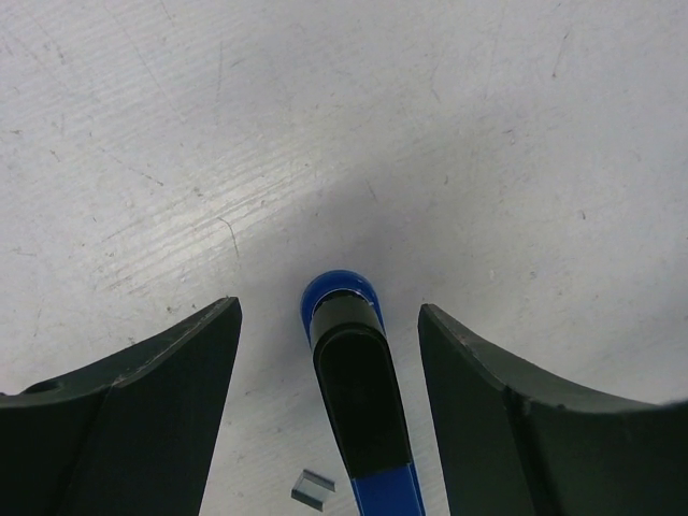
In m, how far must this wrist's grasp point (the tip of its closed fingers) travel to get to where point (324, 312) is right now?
0.012

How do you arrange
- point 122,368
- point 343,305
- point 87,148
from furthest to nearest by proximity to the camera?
point 87,148 > point 343,305 > point 122,368

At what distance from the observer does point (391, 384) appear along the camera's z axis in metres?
0.149

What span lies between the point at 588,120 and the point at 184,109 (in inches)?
7.44

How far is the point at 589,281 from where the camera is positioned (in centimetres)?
21.1

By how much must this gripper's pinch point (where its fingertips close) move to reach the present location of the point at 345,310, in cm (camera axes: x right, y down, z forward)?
(0.6, 0.0, 0.6)

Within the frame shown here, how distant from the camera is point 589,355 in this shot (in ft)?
0.708

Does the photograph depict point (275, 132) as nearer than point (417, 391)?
Yes

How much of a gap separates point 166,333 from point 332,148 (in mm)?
118

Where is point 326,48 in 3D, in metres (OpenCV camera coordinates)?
(-0.007, -0.096, 0.188)

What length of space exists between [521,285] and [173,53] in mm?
194

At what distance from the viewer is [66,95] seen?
0.600 ft

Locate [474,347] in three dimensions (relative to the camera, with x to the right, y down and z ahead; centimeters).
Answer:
(3.1, 2.0, 9.9)

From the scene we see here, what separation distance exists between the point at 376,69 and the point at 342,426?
0.152 meters

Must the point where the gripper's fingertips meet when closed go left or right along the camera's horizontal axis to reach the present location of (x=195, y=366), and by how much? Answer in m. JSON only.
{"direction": "left", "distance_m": 0.033}

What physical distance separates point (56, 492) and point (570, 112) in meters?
0.230

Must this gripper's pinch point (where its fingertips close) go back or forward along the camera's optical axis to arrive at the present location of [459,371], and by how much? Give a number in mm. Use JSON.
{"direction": "back", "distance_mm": 54}

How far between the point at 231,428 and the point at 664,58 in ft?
0.901

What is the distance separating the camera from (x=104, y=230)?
0.191 m

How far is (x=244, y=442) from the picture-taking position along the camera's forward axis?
0.208m

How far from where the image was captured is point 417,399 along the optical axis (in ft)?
0.695

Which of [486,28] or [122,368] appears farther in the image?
[486,28]

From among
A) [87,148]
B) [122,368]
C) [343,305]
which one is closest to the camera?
[122,368]

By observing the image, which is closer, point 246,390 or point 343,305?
point 343,305

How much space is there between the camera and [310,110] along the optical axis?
19.1cm

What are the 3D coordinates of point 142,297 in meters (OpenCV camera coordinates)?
(-0.093, 0.016, 0.196)

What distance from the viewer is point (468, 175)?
200mm
